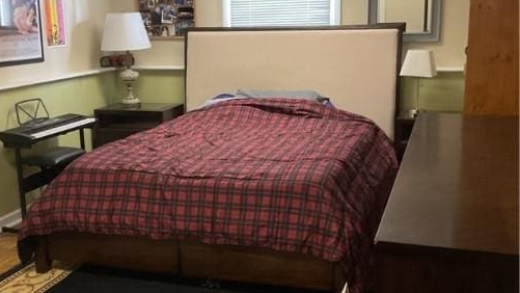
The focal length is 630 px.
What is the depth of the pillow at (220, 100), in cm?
491.0
